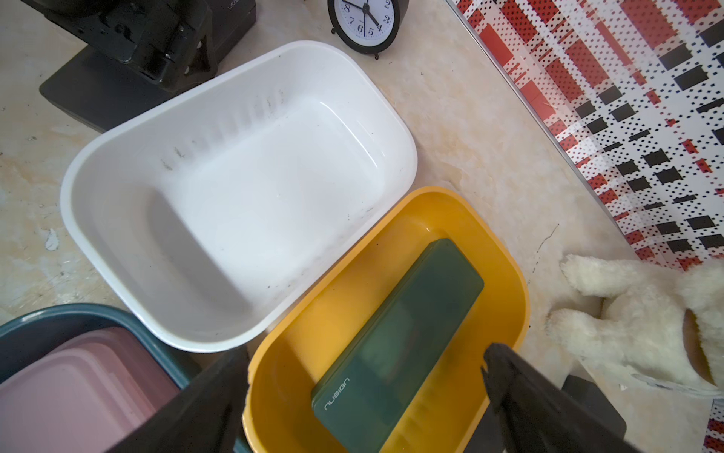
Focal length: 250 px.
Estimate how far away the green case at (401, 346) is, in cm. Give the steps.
Real size ≈ 7.4 cm
Edge pixels: (368, 321), (431, 370)
Size in the image = √((431 - 368)² + (370 - 321)²) = 80 px
Depth = focal length · real size / size in the image = 250 · 7.4 / 80 = 23.1 cm
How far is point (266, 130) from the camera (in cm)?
26.8
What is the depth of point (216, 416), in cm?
8.0
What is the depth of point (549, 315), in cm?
33.5
